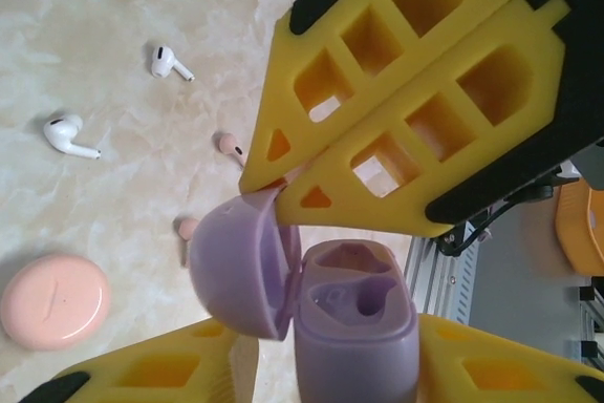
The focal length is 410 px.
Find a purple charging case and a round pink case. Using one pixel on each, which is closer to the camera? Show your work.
Purple charging case: at (351, 345), depth ≈ 6.1 cm
Round pink case: at (55, 298), depth ≈ 21.0 cm
Compare the depths: 6.1 < 21.0
Answer: purple charging case
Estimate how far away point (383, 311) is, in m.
0.074
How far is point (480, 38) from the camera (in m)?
0.067
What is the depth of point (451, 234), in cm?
50.1
